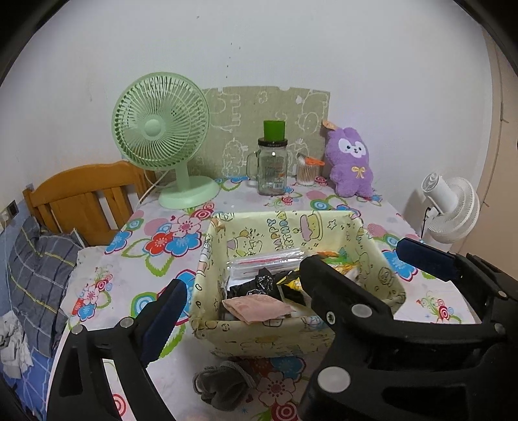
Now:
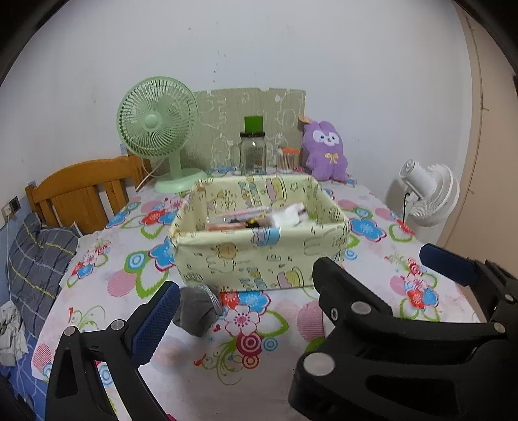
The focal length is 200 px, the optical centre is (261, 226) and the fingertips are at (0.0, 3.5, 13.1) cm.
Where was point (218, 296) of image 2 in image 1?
[251, 371]
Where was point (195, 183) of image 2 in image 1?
[212, 220]
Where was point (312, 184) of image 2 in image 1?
[355, 225]
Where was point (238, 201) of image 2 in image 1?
[265, 240]
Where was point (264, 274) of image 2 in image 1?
[304, 346]
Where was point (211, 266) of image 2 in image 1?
[245, 348]
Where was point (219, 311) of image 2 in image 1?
[252, 385]
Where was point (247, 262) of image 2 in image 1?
[289, 343]
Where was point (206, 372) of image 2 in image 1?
out of view
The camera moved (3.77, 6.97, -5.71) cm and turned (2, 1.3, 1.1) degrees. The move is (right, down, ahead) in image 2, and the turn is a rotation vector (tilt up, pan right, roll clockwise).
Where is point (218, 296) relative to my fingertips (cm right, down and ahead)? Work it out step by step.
In image 1: (251, 371)
Lens distortion: too large to triangulate
Depth ~ 20.9 cm
Right of the camera ~ -4.8 cm
Down from the camera ~ 7.8 cm
From the fingertips = (right, down, depth) - fingertips = (-4.8, 7.8, 20.9) - (0.0, 3.5, 13.1) = (-4.8, 4.3, 7.8) cm
Would closing now pinch that exact spot? no
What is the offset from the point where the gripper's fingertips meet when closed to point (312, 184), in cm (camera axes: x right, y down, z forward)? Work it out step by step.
In image 1: (355, 225)
Lens distortion: small
With the camera's turn undone = (355, 225) rotated by (-2, -1.3, -1.1) degrees = (350, 230)
Parallax in y = 230 - 184 = 46 px
Pixels from centre = 230 - 226 = 4 px
Depth = (focal length * move down - pixels from centre * move ahead) / parallax = (200 * 6.97 - 4 * (-5.71)) / 46 = (1394 - (-22.84)) / 46 = 1416.84 / 46 = 30.8 cm
Right of the camera ~ 8.3 cm
Down from the camera ~ -6.7 cm
From the fingertips = (right, down, depth) - fingertips = (8.3, -6.7, 30.8) - (0.0, 3.5, 13.1) = (8.3, -10.2, 17.7) cm
Would closing now pinch that exact spot? no
